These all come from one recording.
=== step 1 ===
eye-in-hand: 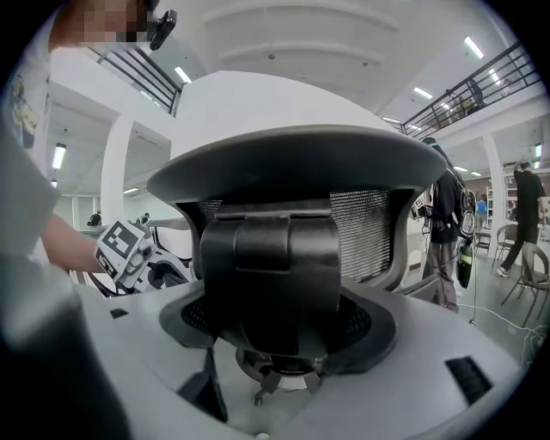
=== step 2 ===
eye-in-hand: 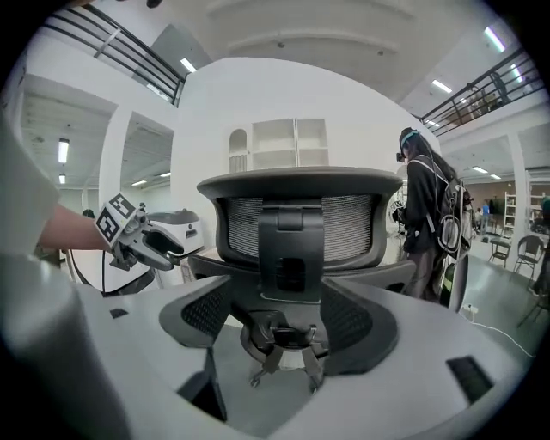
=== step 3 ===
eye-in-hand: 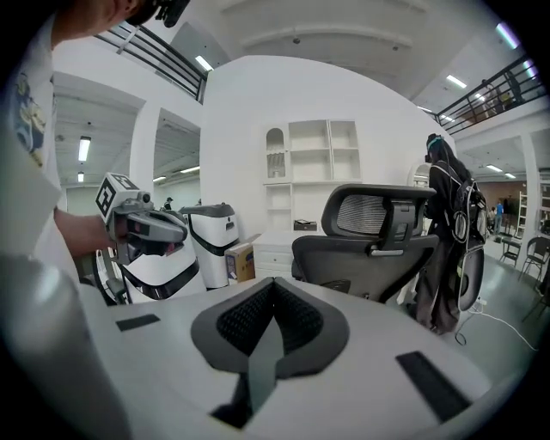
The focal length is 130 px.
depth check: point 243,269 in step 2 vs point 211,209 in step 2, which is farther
point 211,209 in step 2

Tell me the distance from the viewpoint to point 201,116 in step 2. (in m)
1.38 metres

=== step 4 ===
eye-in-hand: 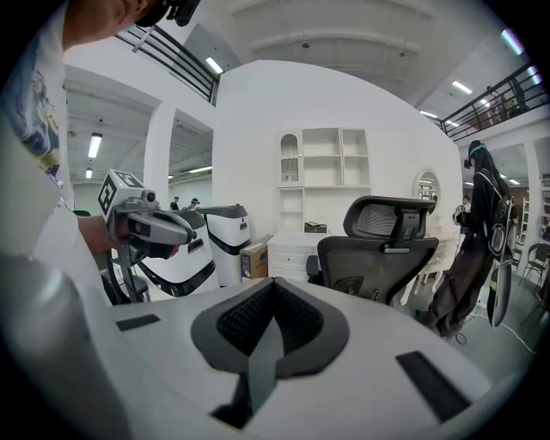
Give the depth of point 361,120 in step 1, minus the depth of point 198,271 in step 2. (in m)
1.13 metres

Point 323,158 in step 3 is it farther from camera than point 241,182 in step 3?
nope

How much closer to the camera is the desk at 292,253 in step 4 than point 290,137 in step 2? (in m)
0.21 metres

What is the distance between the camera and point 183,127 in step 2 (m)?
1.46 metres

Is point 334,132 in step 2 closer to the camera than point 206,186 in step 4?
yep

